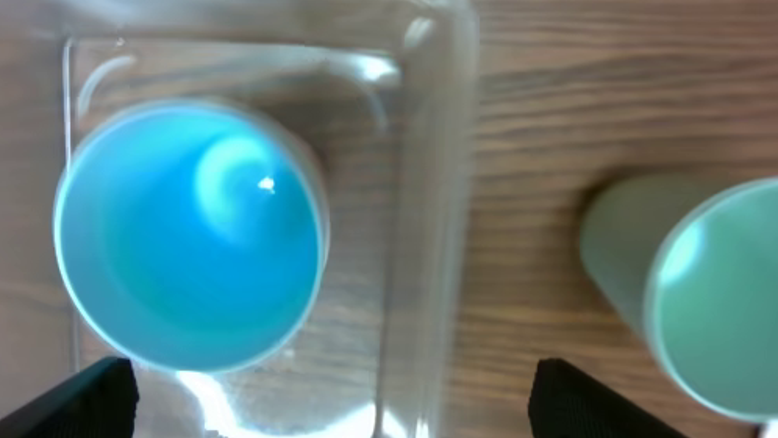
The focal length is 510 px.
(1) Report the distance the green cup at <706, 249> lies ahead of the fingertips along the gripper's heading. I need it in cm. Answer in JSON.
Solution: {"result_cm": 12.4}
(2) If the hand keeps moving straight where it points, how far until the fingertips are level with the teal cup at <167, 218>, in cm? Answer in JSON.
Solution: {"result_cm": 9.6}
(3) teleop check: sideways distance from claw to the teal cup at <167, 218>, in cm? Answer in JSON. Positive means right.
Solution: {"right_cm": -5.9}
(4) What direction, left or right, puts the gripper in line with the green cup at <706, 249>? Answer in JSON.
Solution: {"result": "right"}
